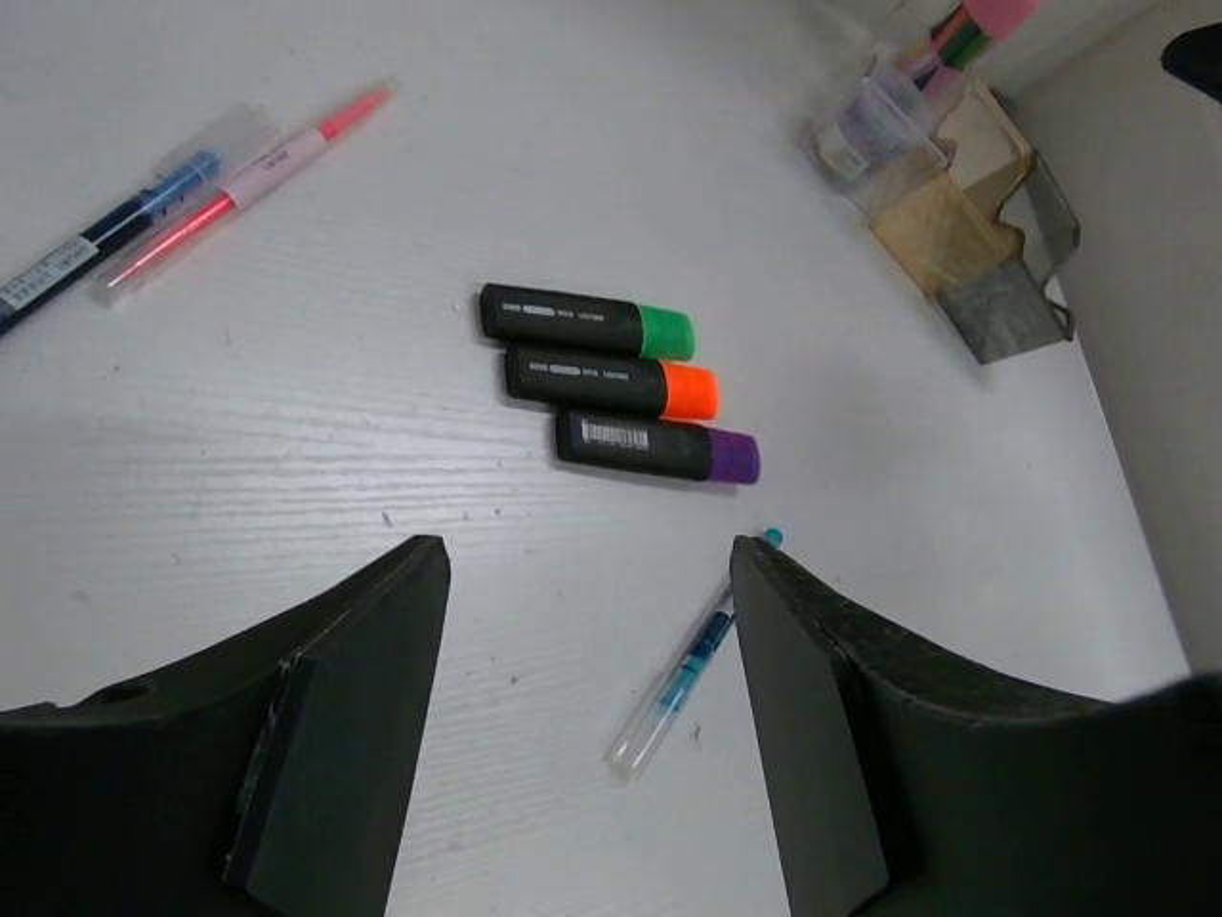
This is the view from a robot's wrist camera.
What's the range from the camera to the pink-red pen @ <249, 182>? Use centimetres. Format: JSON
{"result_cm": 26}
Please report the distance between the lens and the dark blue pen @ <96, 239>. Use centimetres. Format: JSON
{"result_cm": 22}
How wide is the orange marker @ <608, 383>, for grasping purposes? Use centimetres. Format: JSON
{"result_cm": 2}
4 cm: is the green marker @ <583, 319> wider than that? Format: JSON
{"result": false}
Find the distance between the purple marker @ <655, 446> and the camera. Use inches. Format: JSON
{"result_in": 13}
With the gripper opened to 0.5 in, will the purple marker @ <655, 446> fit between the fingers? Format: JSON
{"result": false}
